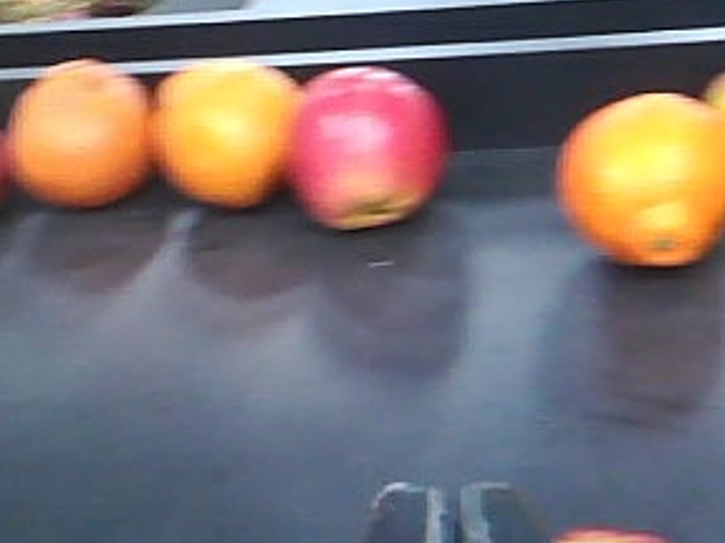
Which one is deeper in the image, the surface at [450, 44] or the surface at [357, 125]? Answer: the surface at [450, 44]
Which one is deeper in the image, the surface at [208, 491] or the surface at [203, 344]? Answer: the surface at [203, 344]
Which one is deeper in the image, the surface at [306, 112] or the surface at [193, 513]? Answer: the surface at [306, 112]
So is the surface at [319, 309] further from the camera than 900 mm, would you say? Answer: no
